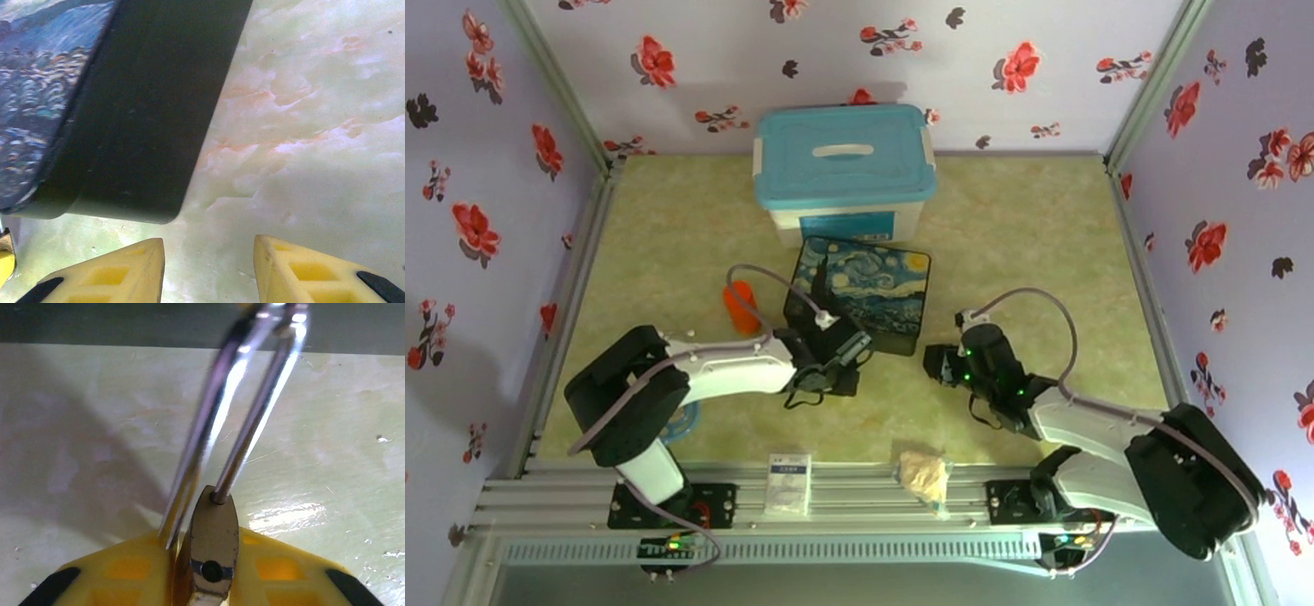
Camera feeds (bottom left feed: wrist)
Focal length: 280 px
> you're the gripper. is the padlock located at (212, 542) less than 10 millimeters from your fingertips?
no
